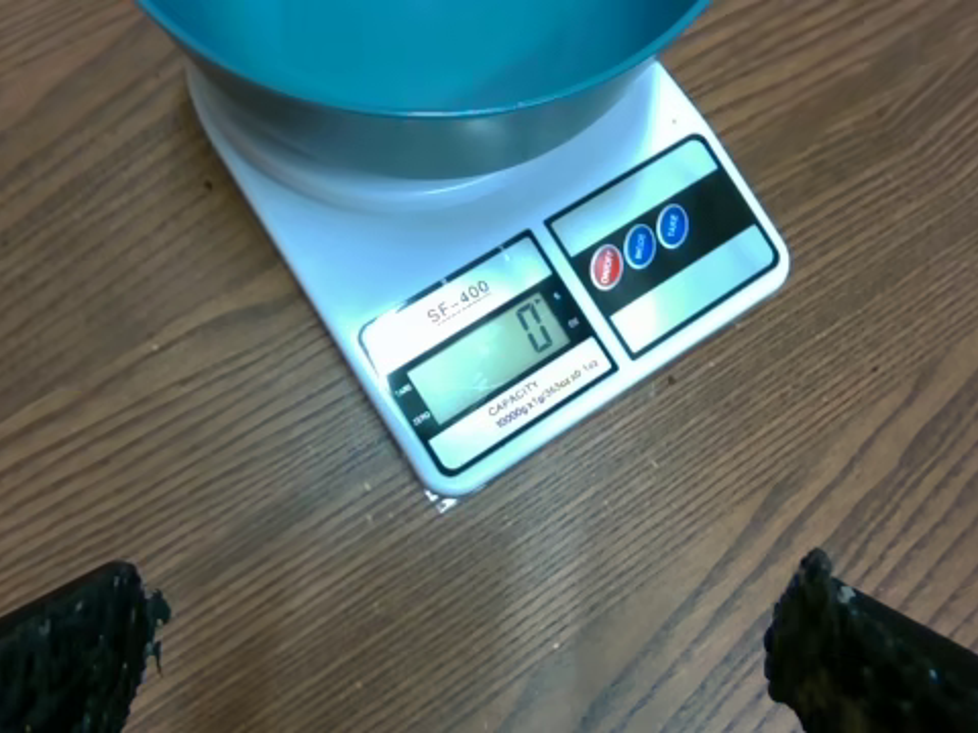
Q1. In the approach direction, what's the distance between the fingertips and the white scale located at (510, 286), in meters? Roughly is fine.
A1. About 0.14 m, forward only.

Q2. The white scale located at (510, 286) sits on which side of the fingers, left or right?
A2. That's right.

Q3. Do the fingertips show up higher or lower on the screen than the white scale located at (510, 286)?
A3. In the camera image, the fingertips appear lower than the white scale located at (510, 286).

